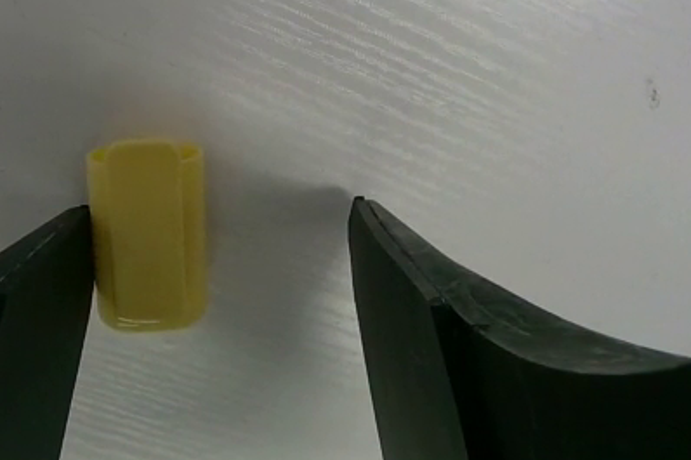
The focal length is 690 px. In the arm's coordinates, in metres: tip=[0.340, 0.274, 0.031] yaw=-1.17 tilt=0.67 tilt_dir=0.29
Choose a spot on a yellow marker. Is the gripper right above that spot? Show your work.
Yellow marker: pixel (144, 181)
Spot straight below the gripper: (221, 212)
Error right in the picture ≈ -0.016 m
Error up in the picture ≈ 0.011 m
Picture right, in the arm's axes = (cos(yaw), sin(yaw)) = (cos(-1.17), sin(-1.17)) = (0.390, -0.921)
Picture up, in the arm's axes = (-sin(yaw), cos(yaw)) = (0.921, 0.390)
Move = error right * picture right + error up * picture up = -0.016 * (0.390, -0.921) + 0.011 * (0.921, 0.390) = (0.004, 0.019) m
Goal = tip + move = (0.340, 0.274) + (0.004, 0.019) = (0.344, 0.293) m
Length of the move = sqrt(0.004^2 + 0.019^2) = 0.019 m
Lined up (within 0.02 m)? 0.019 < 0.02, so yes
